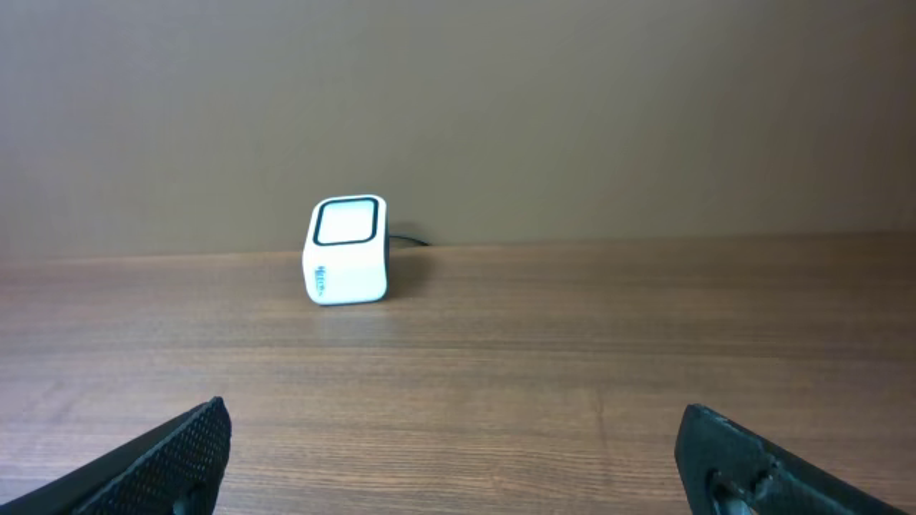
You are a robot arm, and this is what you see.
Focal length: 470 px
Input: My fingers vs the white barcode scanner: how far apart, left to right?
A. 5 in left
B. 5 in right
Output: A
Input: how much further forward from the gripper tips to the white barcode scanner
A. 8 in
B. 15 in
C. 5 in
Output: B
